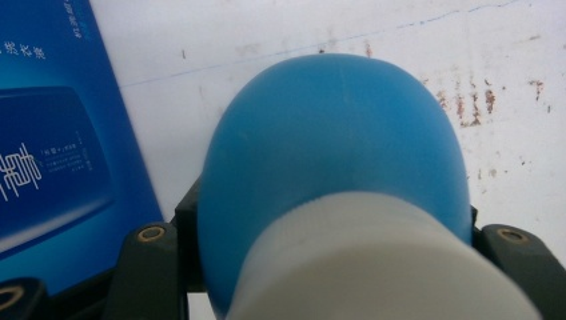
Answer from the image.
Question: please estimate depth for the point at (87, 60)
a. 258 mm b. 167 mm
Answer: b.

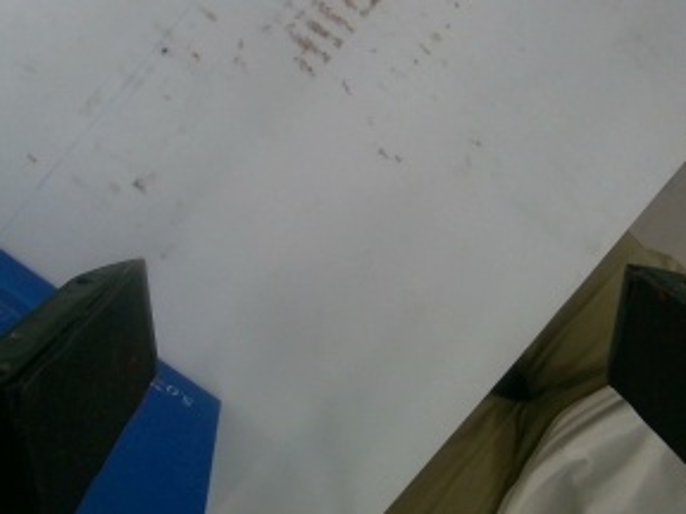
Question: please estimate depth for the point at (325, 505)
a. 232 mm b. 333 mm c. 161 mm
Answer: b.

